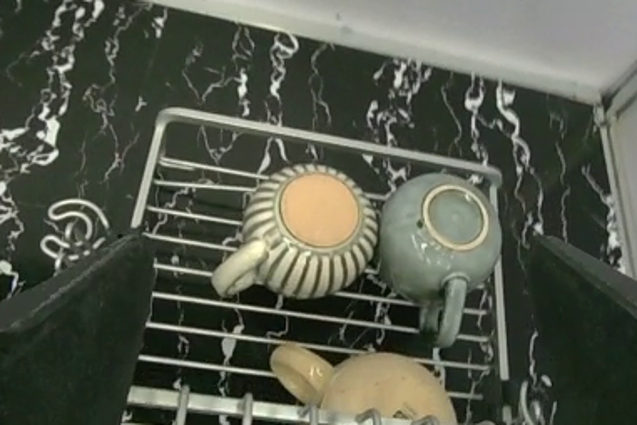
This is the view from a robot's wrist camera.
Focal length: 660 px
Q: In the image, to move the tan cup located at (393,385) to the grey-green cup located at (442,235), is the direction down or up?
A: Up.
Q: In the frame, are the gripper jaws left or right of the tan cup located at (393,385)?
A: Left.
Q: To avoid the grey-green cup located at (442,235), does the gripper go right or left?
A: Left.
